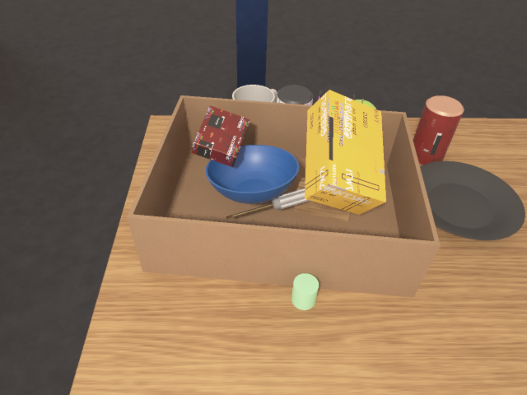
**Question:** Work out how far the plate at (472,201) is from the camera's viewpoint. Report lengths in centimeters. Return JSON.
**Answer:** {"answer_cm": 75.2}

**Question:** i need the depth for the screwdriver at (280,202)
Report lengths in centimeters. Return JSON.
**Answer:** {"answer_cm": 65.7}

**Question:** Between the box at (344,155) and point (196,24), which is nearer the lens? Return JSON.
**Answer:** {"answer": "box at (344,155)"}

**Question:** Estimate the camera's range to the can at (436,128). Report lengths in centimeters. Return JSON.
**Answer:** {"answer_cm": 76.0}

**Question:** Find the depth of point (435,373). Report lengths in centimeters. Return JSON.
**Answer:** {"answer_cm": 53.3}

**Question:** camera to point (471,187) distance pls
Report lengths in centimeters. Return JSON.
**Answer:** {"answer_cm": 77.7}

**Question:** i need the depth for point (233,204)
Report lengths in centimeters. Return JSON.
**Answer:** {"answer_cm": 73.1}

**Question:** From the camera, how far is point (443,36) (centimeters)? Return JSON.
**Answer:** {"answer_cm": 313.5}

